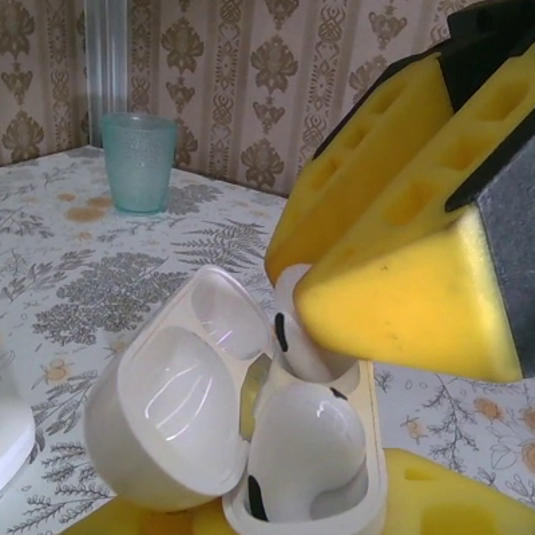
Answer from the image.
Query: Is the teal cup narrow enough to fit between fingers that open to 5 inches? Answer yes or no.
Result: Yes.
Query: Should the teal cup be slid right or left to be centred horizontally, assuming the camera doesn't move?
Result: Right.
